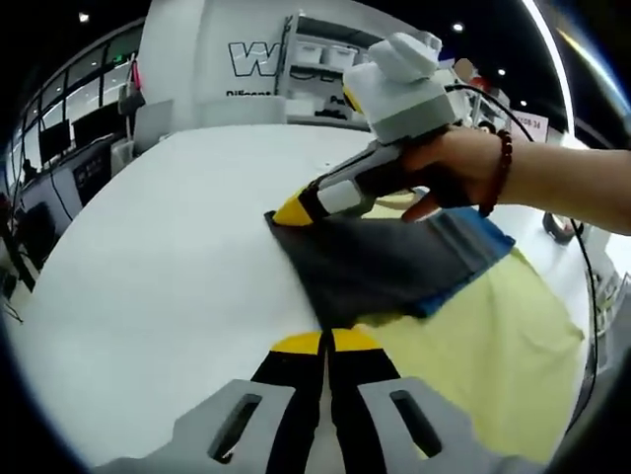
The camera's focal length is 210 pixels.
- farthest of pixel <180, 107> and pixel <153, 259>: pixel <180, 107>
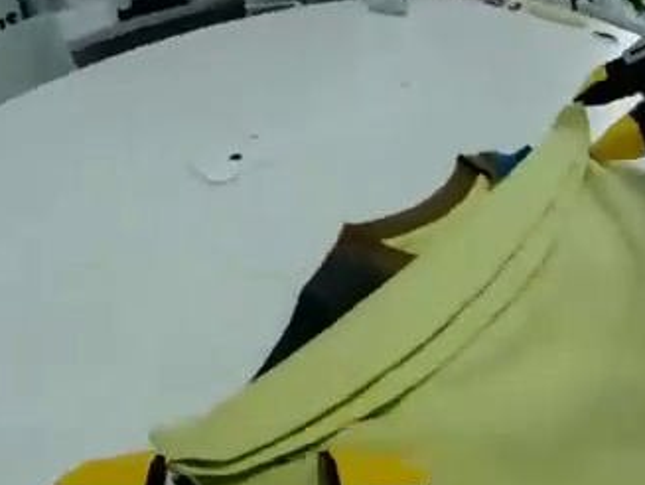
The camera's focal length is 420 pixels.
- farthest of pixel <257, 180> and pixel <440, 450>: pixel <257, 180>
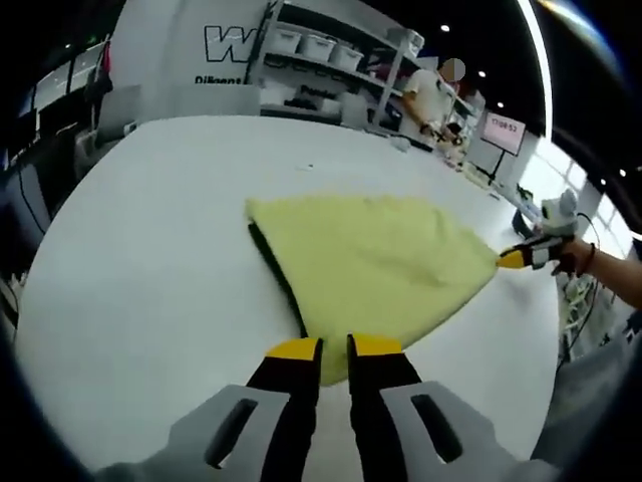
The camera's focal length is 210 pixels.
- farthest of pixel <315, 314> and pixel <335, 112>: pixel <335, 112>
